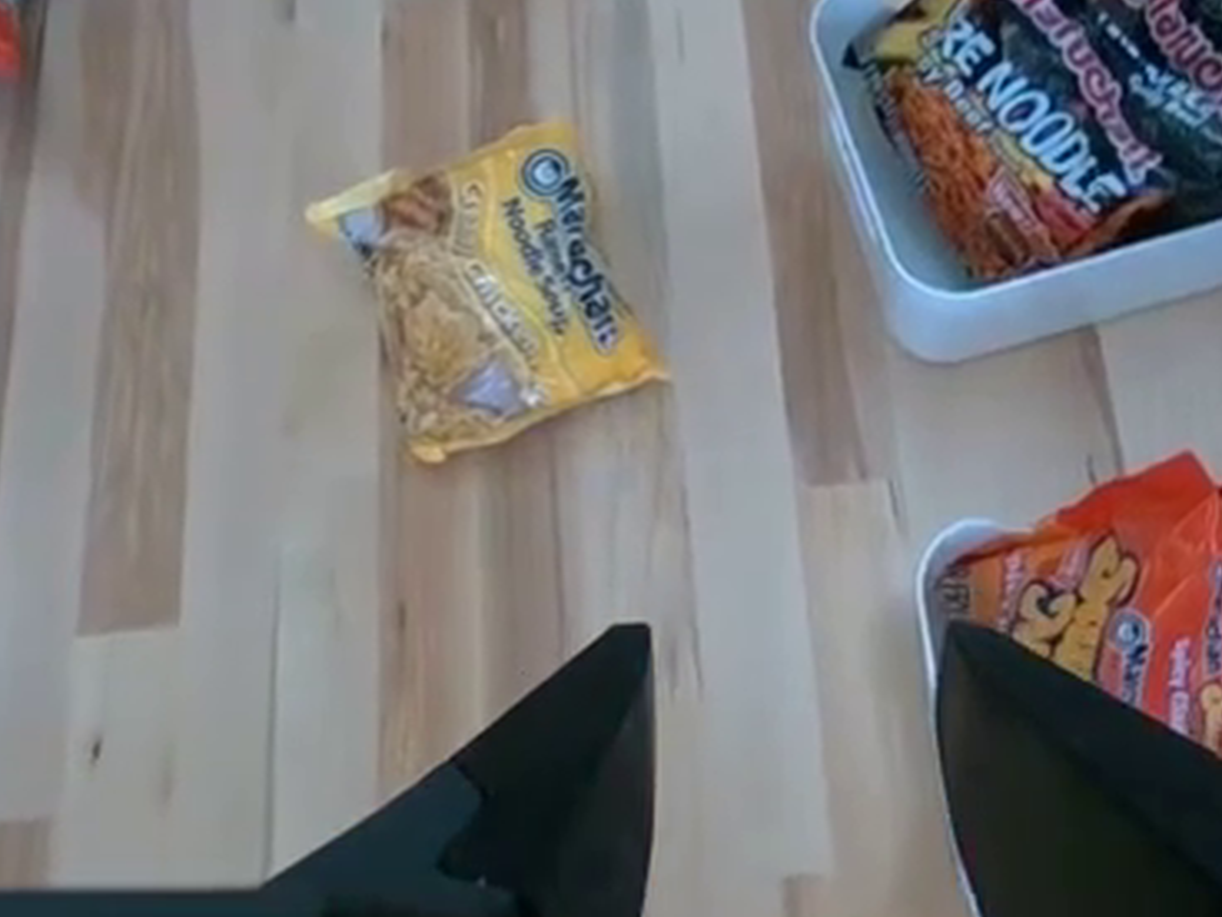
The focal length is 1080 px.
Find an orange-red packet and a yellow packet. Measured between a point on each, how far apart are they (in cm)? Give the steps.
Orange-red packet: at (1107, 586), depth ≈ 31.6 cm
Yellow packet: at (519, 337), depth ≈ 43.9 cm
Difference in the image plane ≈ 21.3 cm
Depth difference = 43.9 - 31.6 = 12.3 cm
Straight-line distance = √(difference in the image plane² + depth difference²) = √(21.3² + 12.3²) = 24.6 cm
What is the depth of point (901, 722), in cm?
41.5
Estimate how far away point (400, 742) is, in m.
0.432
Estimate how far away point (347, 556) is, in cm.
45.5
